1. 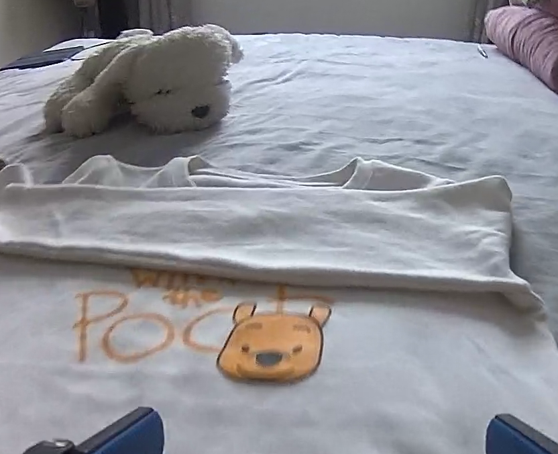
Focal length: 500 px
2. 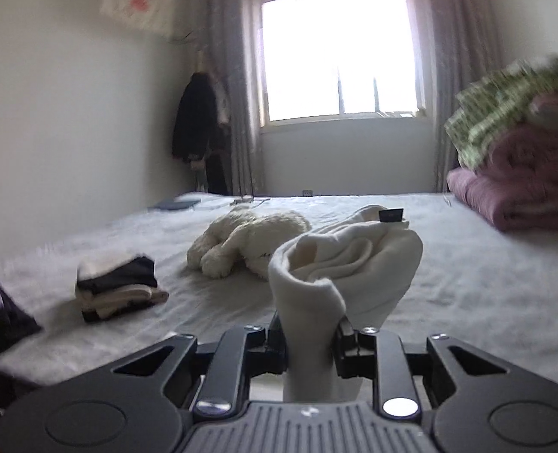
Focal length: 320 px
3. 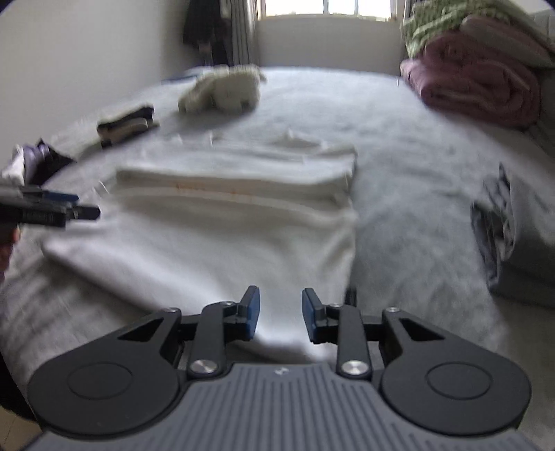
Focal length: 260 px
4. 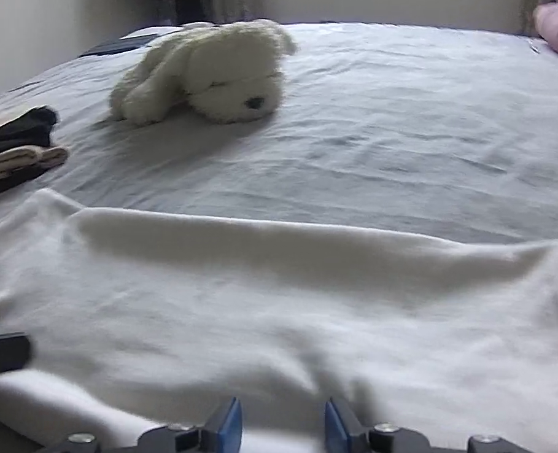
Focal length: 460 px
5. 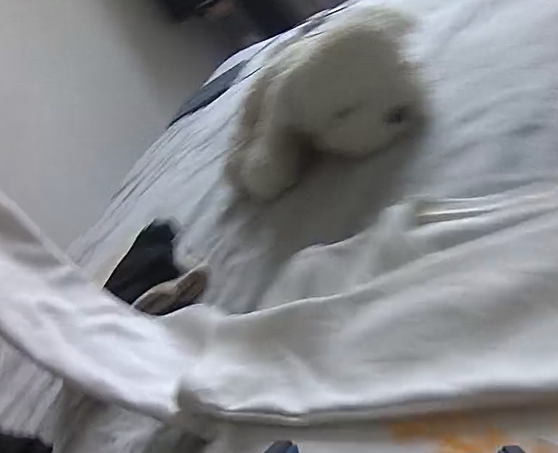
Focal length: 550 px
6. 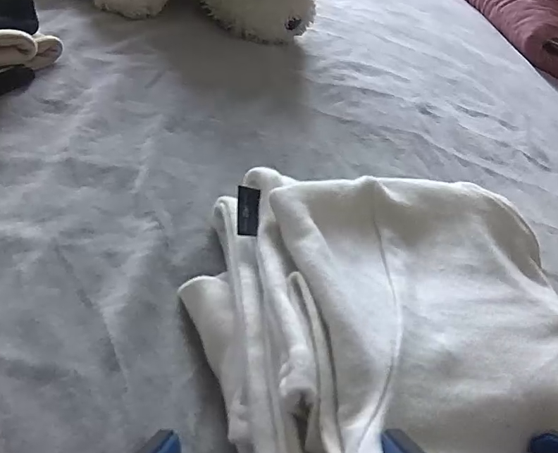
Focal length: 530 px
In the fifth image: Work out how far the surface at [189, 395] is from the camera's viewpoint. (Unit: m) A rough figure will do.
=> 0.30 m.
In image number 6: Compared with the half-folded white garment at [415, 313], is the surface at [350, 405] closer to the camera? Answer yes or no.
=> Yes.
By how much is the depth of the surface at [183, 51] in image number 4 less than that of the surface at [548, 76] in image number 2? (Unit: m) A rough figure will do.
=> 0.13 m.
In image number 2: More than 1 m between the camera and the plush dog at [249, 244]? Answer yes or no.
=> No.
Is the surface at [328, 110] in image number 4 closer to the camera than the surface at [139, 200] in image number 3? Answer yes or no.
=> No.
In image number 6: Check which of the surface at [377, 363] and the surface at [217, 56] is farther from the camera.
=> The surface at [217, 56].
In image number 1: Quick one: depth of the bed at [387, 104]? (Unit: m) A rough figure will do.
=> 0.61 m.
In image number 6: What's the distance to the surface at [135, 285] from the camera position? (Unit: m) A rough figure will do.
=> 0.21 m.
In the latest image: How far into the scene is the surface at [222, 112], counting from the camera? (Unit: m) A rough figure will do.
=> 0.33 m.
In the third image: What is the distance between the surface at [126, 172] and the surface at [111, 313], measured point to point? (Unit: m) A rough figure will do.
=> 0.24 m.
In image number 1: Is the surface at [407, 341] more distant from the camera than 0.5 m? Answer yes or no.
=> No.
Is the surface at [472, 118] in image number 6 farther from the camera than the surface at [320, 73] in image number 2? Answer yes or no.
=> No.
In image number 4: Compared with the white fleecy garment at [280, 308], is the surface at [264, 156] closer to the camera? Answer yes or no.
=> No.
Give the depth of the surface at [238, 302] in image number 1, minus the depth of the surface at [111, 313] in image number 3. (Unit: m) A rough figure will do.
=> 0.07 m.
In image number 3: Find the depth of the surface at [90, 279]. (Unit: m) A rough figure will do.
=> 0.20 m.
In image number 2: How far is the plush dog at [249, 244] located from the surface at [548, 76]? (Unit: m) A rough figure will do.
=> 1.01 m.
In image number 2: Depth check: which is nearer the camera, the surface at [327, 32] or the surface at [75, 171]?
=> The surface at [75, 171].
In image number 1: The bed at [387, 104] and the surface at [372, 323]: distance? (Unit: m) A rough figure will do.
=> 0.44 m.
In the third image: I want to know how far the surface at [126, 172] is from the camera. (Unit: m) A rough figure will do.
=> 0.34 m.
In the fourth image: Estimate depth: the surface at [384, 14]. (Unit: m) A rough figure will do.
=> 2.17 m.
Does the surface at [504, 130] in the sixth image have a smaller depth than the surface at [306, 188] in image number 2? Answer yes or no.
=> Yes.
